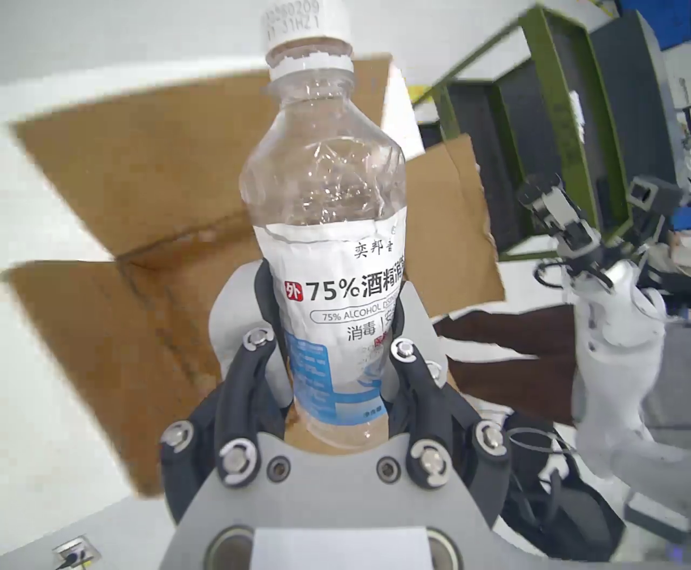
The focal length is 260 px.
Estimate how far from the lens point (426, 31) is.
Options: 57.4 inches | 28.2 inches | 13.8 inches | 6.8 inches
57.4 inches
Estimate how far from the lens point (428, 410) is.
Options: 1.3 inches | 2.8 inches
2.8 inches
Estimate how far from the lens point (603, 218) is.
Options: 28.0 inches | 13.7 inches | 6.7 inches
28.0 inches
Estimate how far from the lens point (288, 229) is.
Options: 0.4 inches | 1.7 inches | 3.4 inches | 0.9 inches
3.4 inches
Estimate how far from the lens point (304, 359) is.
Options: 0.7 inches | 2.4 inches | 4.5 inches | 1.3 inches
4.5 inches
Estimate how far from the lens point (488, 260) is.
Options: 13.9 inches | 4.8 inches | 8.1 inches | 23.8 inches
13.9 inches
